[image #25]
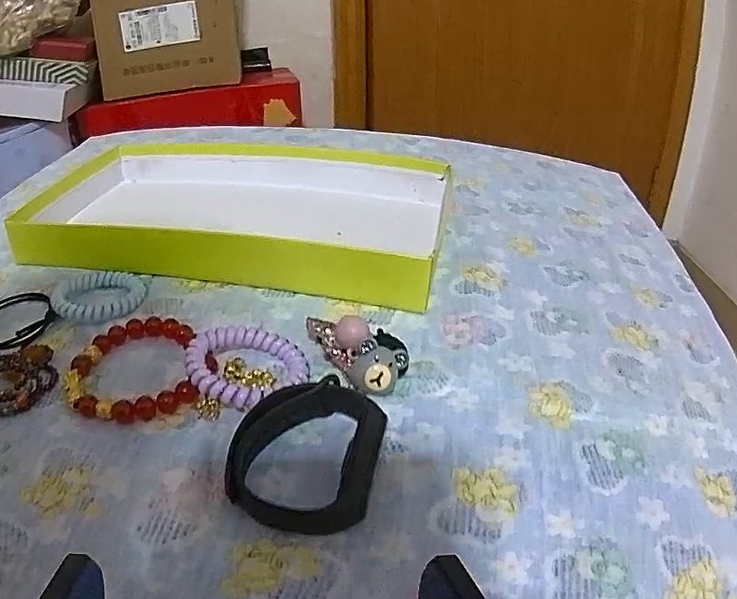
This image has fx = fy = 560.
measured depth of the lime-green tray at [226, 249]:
29.3 cm.
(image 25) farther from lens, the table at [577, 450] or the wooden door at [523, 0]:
The wooden door.
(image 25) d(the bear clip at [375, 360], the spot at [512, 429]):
6.5 cm.
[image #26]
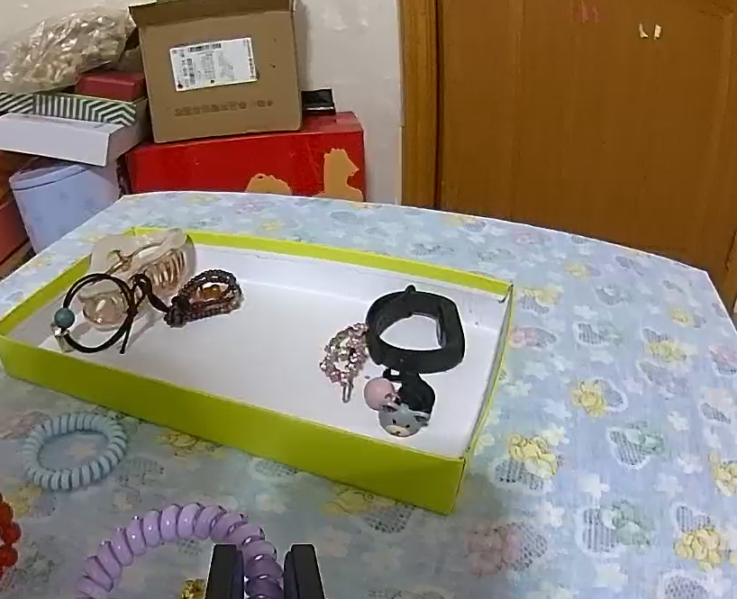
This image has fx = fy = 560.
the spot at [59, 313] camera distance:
30.4 cm.
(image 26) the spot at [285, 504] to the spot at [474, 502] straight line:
8.1 cm.
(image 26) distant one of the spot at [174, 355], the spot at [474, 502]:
The spot at [174, 355].
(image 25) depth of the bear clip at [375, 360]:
23.0 cm.
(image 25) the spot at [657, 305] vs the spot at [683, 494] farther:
The spot at [657, 305].
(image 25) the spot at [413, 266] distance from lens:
27.7 cm.
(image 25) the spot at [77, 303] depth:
28.7 cm.
